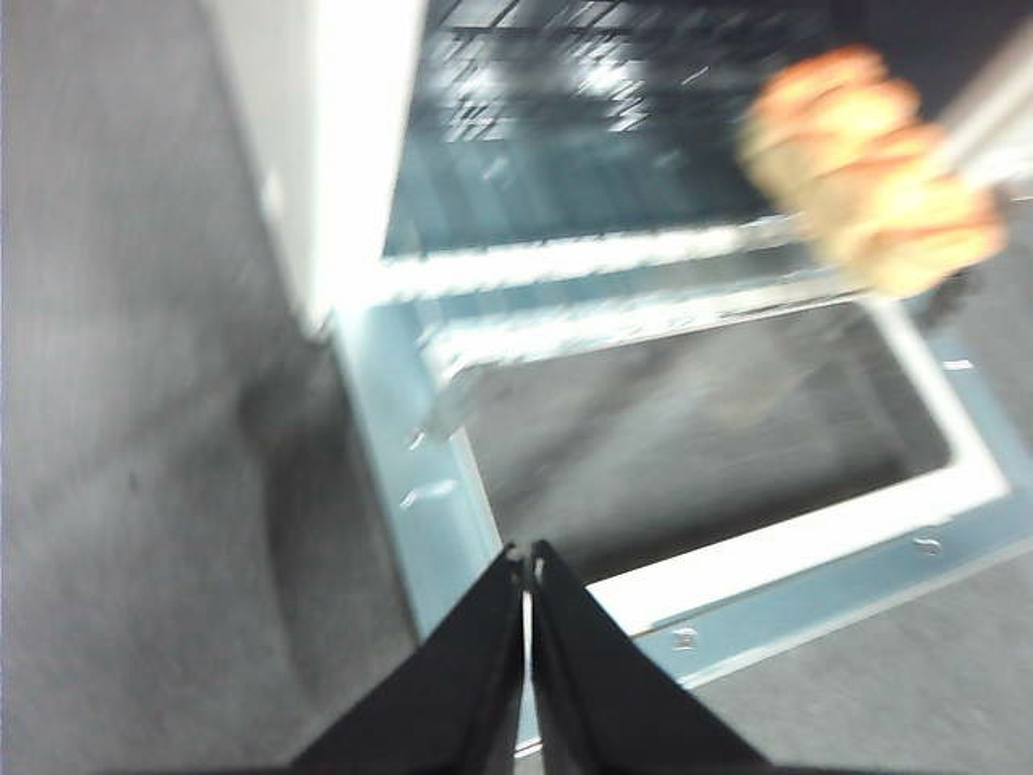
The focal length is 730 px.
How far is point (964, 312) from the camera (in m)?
0.44
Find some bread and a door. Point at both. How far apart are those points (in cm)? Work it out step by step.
Bread: pixel (874, 168), depth ≈ 27.8 cm
Door: pixel (806, 557), depth ≈ 28.2 cm
Difference across the image ≈ 15.0 cm
Depth difference = 28.2 − 27.8 = 0.4 cm
Distance = √(difference across the image² + depth difference²) = √(15.0² + 0.4²) = 15.0 cm
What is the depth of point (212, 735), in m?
0.23
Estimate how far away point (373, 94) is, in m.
0.18
